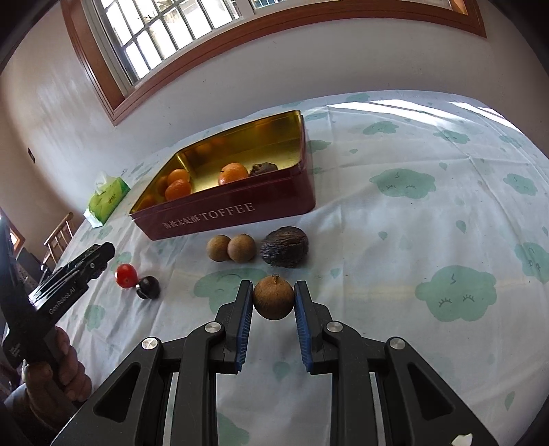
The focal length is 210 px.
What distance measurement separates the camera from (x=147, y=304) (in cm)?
18.7

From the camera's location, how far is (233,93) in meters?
0.574

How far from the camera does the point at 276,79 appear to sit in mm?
513

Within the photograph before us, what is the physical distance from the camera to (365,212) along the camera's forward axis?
17.3 cm

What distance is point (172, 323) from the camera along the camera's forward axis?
16.4 cm

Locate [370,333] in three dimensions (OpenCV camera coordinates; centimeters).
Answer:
(6.0, 6.1, 11.0)

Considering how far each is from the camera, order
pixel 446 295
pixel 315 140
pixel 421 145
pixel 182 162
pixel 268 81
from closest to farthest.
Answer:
pixel 446 295, pixel 421 145, pixel 315 140, pixel 182 162, pixel 268 81

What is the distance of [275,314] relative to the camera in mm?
106

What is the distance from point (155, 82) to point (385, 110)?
0.767m

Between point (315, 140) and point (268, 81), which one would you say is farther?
point (268, 81)

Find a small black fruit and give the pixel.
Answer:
[148, 287]

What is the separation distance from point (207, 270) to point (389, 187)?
194 mm

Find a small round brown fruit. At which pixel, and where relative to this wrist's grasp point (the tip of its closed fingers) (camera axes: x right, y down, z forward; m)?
[273, 297], offset (-0.001, -0.004, -0.024)

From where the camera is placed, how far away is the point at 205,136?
51.6 cm

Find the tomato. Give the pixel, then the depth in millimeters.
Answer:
(125, 275), 203 millimeters

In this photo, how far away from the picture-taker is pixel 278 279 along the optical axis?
0.376 feet

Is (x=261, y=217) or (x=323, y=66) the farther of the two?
(x=323, y=66)

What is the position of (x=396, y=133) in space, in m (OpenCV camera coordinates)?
(0.179, -0.146, 0.244)

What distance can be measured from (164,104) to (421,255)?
2.933 feet

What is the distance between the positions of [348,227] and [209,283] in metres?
0.131
